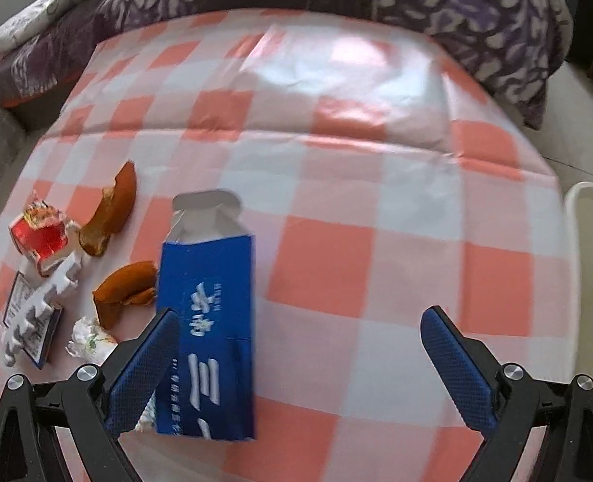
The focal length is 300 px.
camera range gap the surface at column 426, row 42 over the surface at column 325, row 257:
96 millimetres
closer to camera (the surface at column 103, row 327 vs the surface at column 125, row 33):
The surface at column 103, row 327
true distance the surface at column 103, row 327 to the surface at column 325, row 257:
162 millimetres
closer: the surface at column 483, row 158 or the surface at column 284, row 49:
The surface at column 483, row 158
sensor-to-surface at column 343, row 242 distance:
179 millimetres
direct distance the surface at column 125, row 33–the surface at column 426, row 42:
501 millimetres
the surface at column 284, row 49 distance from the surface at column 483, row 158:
219 millimetres
